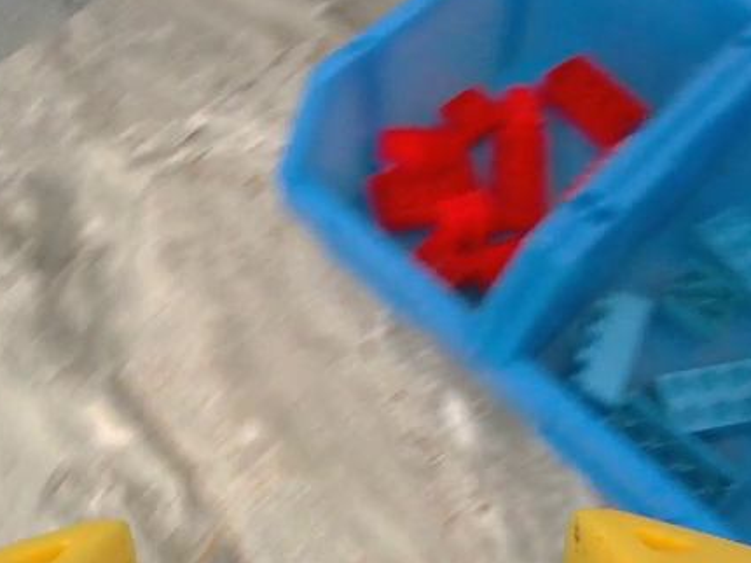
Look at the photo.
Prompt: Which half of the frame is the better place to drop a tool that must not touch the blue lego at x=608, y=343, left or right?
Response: left

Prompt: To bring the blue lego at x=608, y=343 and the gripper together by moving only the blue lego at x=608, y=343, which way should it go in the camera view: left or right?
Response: left

